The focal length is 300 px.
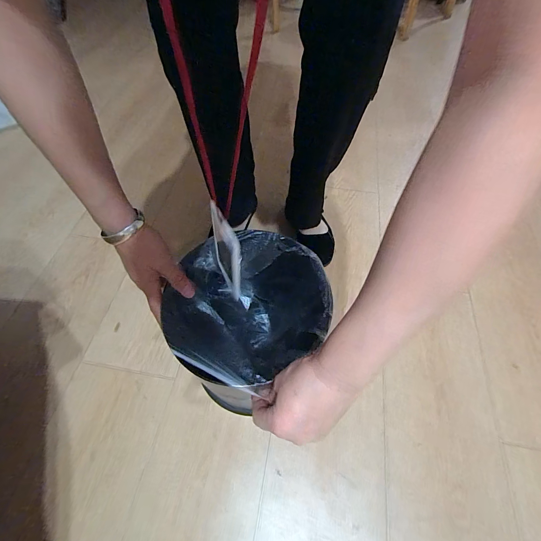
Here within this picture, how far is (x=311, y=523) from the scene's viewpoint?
1.489ft

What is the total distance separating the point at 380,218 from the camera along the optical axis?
788 mm

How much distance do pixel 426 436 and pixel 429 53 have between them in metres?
1.240

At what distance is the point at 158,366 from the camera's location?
0.570m

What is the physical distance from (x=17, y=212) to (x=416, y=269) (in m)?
0.967

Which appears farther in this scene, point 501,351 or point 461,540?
point 501,351

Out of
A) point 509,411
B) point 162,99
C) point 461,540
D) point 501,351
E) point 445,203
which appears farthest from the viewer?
point 162,99

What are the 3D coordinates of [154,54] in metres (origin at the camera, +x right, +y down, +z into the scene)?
(-0.442, -0.825, 1.128)

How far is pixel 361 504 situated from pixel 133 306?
56.0cm

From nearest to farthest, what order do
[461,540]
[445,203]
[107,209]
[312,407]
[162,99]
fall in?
[445,203]
[312,407]
[107,209]
[461,540]
[162,99]

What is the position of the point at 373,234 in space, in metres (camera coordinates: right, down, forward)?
(0.263, -0.092, 0.757)

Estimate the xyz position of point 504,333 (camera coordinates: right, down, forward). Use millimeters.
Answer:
(486, 131, 613)

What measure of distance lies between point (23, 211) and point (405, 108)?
1.240 m

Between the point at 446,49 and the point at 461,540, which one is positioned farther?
the point at 446,49

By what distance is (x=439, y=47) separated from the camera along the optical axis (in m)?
1.065

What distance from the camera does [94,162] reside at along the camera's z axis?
0.302 m

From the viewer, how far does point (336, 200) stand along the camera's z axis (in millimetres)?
813

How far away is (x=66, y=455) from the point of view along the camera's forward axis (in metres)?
0.497

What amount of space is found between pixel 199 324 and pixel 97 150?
0.228 meters

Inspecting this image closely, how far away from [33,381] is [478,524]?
790 mm

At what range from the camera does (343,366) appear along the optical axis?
0.245 meters

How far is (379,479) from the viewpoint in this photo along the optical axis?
19.10 inches

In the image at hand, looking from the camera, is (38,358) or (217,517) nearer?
(217,517)
